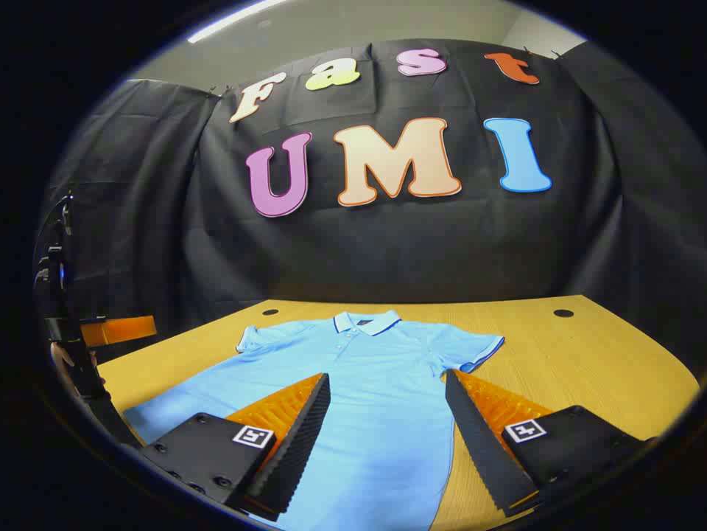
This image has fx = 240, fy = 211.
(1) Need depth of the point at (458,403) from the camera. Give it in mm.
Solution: About 104 millimeters.
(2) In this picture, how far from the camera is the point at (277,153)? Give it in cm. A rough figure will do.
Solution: About 73 centimeters.
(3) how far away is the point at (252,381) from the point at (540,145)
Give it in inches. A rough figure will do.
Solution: About 40 inches.
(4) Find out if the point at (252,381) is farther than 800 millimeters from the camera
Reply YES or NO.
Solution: NO.
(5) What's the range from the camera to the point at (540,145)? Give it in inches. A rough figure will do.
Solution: About 19 inches.
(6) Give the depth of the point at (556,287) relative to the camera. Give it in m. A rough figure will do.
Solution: About 0.53 meters.
